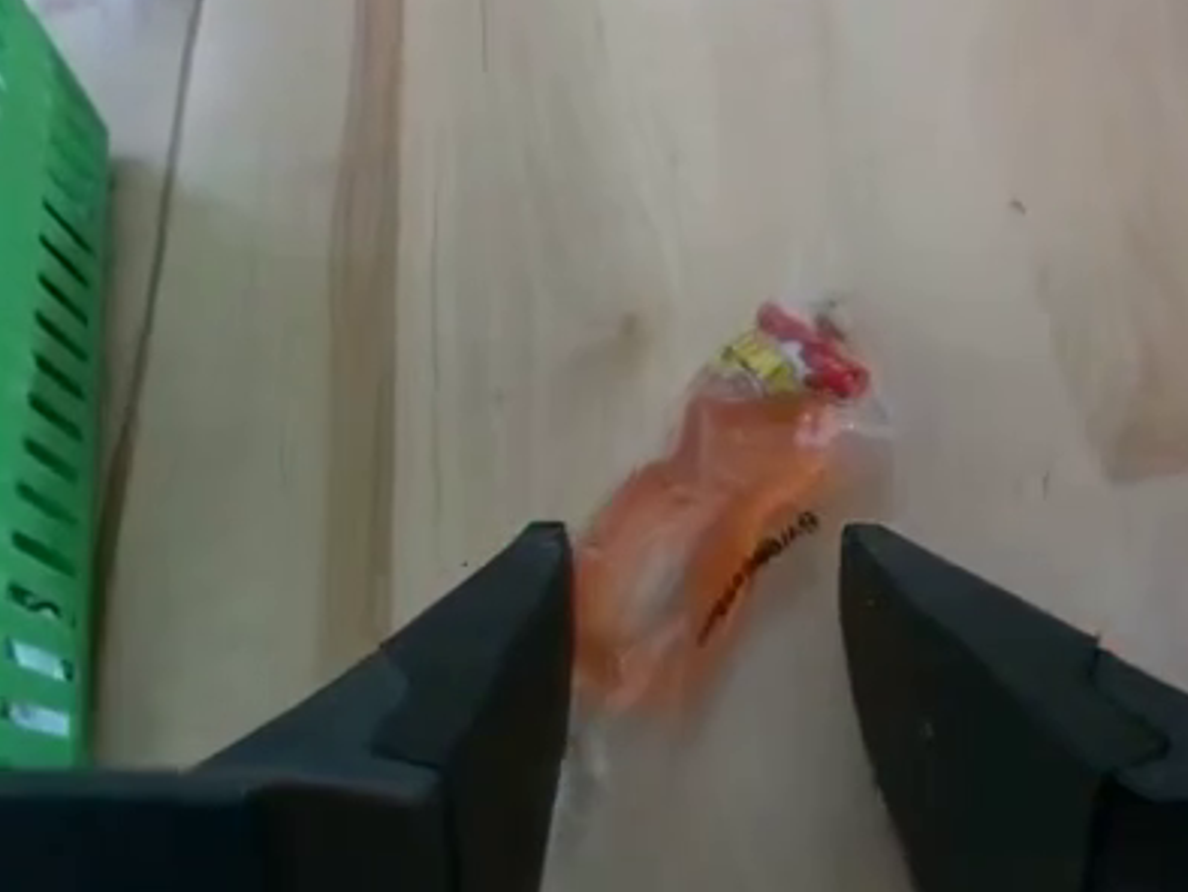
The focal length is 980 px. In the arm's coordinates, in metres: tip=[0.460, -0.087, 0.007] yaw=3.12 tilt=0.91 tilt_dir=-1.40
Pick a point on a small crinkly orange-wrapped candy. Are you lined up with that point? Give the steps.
Small crinkly orange-wrapped candy: at (710, 498)
Spot straight below the gripper: (715, 574)
Gap right in the image ~ 0.000 m
Gap up in the image ~ 0.009 m
Image right, in the arm's axes = (cos(yaw), sin(yaw)) = (cos(3.12), sin(3.12)) = (-1.000, 0.022)
Image up, in the arm's axes = (-sin(yaw), cos(yaw)) = (-0.022, -1.000)
Move = gap right * image right + gap up * image up = 0.000 * (-1.000, 0.022) + 0.009 * (-0.022, -1.000) = (0.000, -0.009) m
Target = tip + move = (0.460, -0.087) + (0.000, -0.009) = (0.460, -0.096) m
Length of the move = sqrt(0.000**2 + (-0.009)**2) = 0.009 m
Lined up (within 0.02 m)? 0.009 < 0.02, so yes
